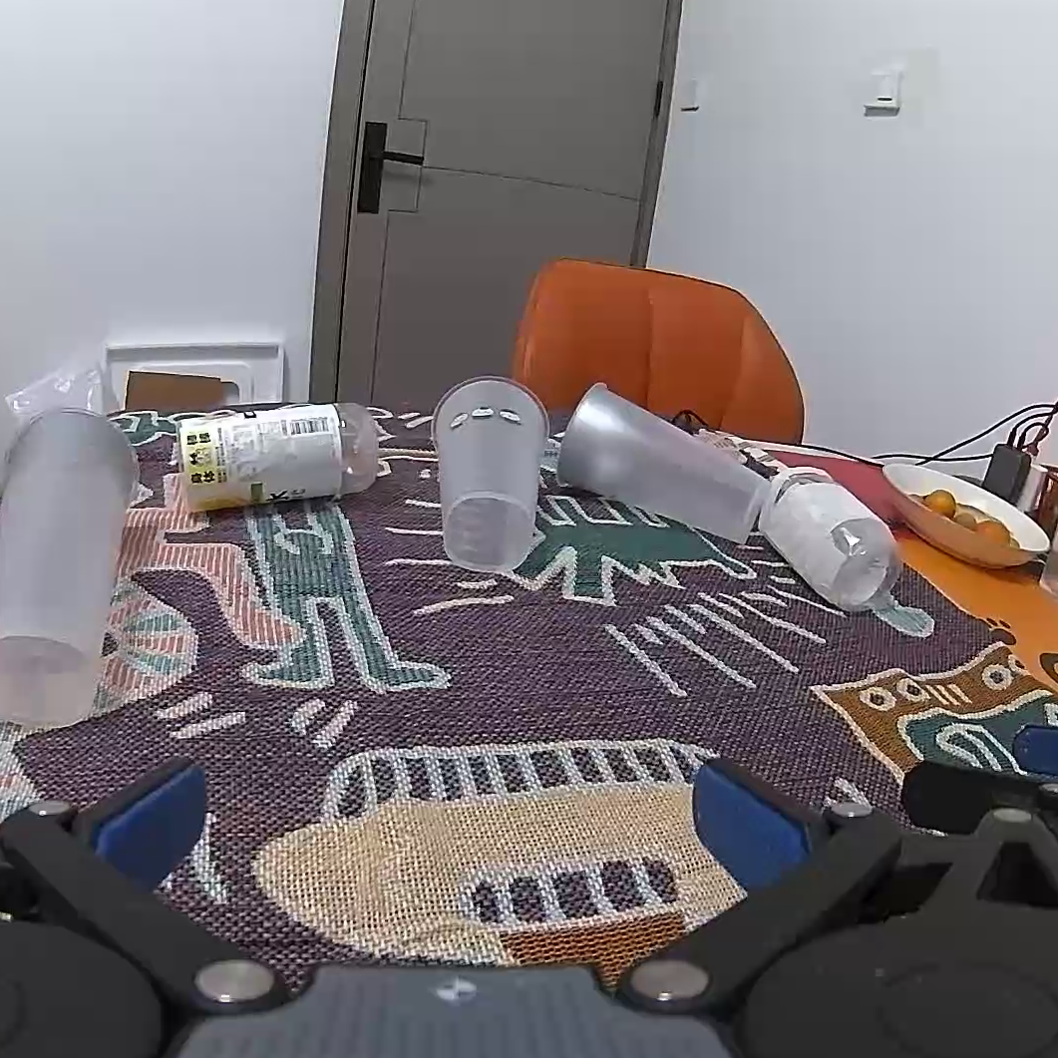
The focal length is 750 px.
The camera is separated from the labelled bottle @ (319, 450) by 18.5 inches.
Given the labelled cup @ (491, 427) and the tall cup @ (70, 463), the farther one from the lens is the labelled cup.
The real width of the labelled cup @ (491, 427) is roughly 2.5 inches.
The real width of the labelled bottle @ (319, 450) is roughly 2.4 inches.
